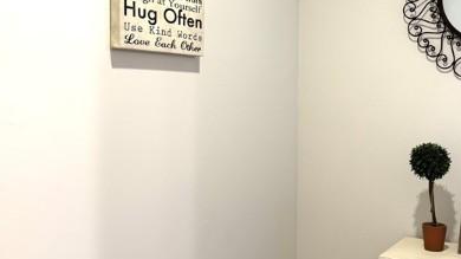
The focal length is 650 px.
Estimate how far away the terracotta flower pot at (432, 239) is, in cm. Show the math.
Opposite edges: (434, 222), (434, 252)
Actual span ≈ 10.7 cm
Span in the image = 252 − 222 = 30 px
Distance from the camera = focal length × actual span ÷ span in the image = 650 × 10.7 ÷ 30 = 231.8 cm
